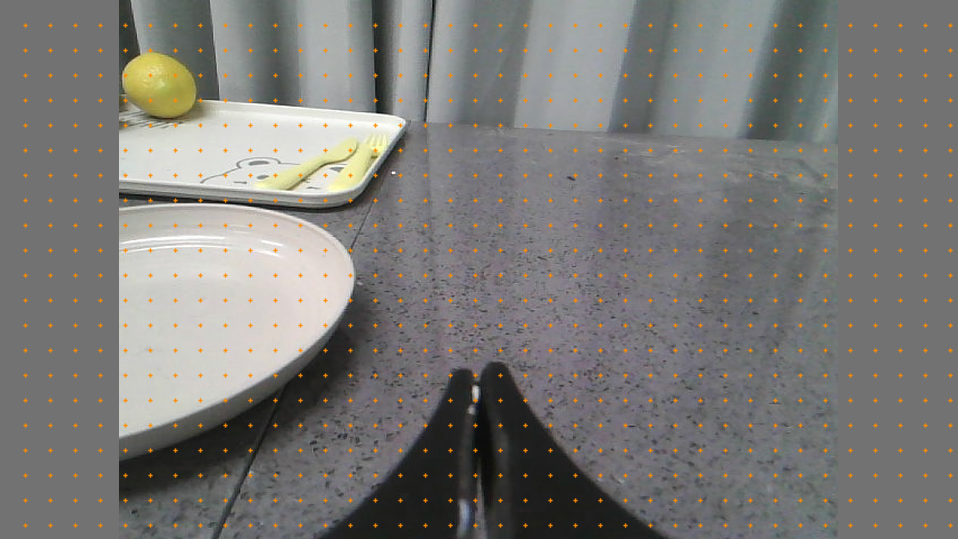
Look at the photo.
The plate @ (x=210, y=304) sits 22.0cm from the gripper's fingertips.
